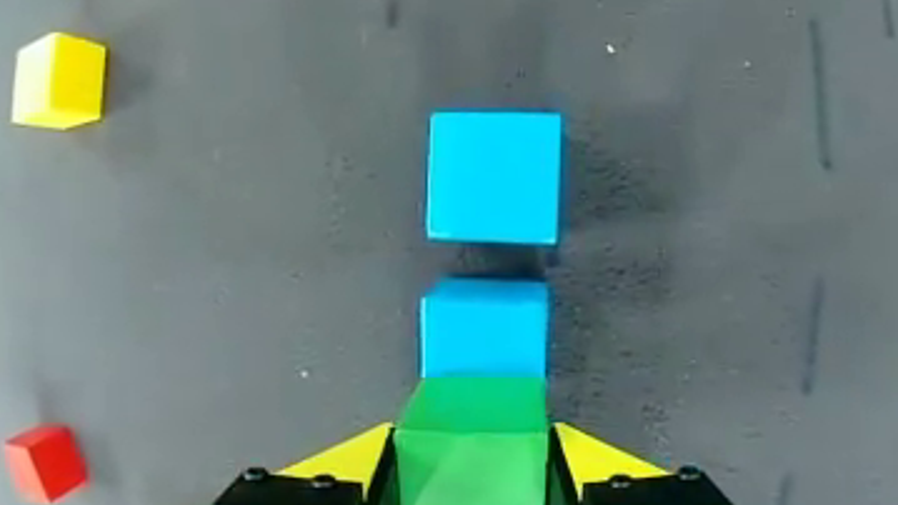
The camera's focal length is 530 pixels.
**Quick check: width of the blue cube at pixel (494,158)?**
Roughly 3.0 centimeters

